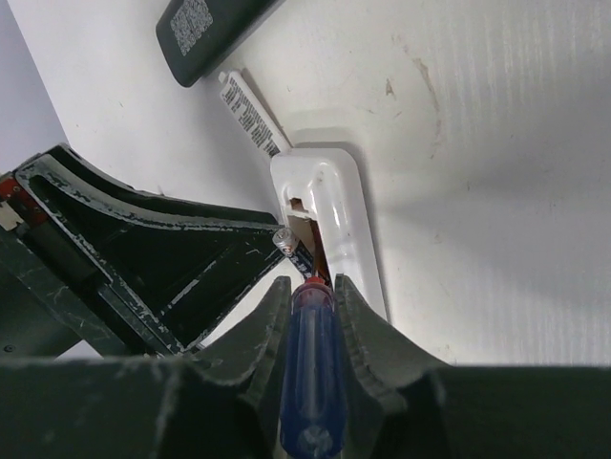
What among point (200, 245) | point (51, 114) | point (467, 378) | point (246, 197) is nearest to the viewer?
point (467, 378)

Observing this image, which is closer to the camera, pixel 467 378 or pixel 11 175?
pixel 467 378

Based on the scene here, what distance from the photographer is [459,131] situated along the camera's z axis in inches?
5.38

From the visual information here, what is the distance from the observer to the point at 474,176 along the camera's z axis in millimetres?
139

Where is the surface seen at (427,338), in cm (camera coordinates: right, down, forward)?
(5.6, 5.1, 18.9)

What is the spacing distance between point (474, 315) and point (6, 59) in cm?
67.2

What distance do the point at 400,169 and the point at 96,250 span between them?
4.83 inches

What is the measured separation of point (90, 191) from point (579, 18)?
0.557ft

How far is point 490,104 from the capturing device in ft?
0.411

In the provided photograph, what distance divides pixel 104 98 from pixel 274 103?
28.1cm

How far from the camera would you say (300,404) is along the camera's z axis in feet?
0.303

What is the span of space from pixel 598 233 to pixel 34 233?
18.9 cm

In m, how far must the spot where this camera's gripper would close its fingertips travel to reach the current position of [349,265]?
0.042

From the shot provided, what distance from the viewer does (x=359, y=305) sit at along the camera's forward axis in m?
0.109

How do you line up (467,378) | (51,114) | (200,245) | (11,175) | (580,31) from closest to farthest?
1. (467,378)
2. (580,31)
3. (11,175)
4. (200,245)
5. (51,114)

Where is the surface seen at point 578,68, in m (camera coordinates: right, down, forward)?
(0.071, -0.042, 0.104)

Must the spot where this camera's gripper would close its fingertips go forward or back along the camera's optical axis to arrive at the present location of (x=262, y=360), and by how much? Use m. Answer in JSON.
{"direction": "back", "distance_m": 0.074}

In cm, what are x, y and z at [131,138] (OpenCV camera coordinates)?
(-16.5, -8.6, 39.6)

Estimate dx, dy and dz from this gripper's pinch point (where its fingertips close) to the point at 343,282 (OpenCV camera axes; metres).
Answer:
(0.008, -0.002, -0.017)

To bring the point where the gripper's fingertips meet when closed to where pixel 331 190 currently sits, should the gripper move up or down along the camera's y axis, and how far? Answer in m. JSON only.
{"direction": "up", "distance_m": 0.036}

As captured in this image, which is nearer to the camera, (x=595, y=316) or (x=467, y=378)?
(x=467, y=378)

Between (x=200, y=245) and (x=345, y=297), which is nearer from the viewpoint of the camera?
(x=345, y=297)

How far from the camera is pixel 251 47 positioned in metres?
0.205

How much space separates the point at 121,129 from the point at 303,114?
28.2 centimetres

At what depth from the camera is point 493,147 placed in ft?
0.426

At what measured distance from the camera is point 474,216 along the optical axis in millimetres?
144

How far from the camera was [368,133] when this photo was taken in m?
0.168
